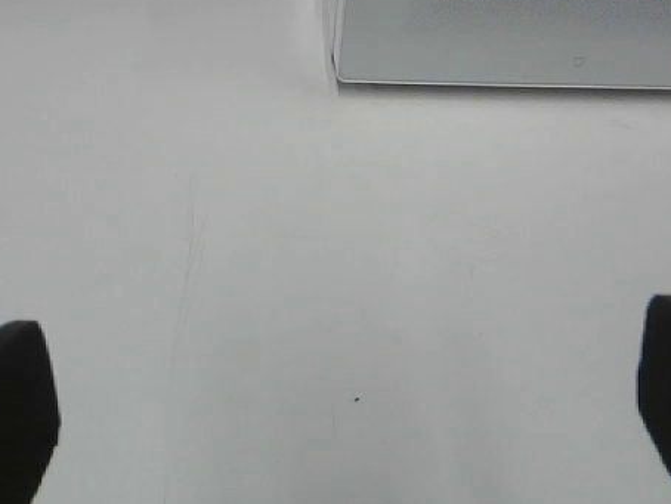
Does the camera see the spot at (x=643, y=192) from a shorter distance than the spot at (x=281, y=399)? No.
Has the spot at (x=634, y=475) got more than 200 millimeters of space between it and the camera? Yes.
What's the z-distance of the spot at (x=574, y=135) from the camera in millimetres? 450
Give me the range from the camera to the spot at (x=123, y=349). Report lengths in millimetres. 360
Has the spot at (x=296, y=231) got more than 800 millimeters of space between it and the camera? No.
